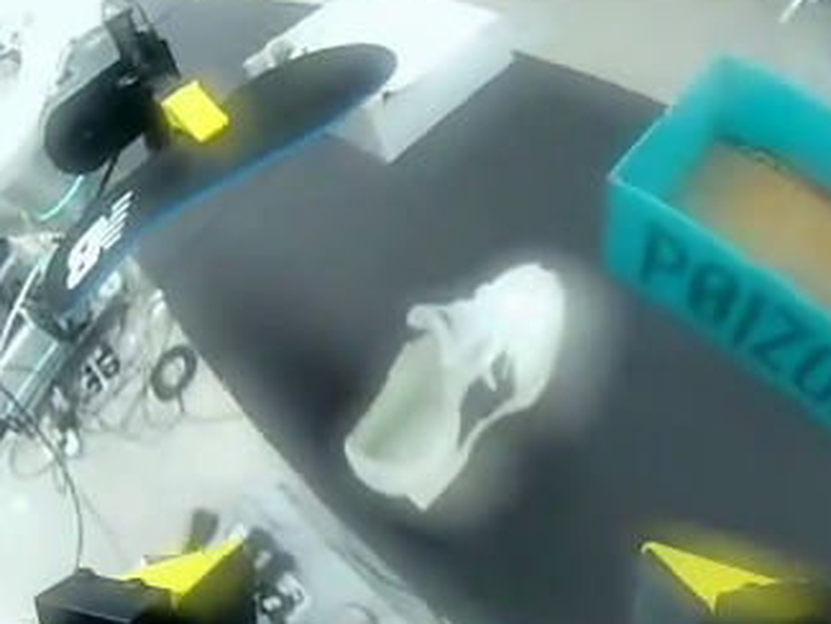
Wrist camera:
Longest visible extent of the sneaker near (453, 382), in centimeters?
27.0 centimeters
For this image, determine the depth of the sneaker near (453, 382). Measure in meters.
0.477 meters
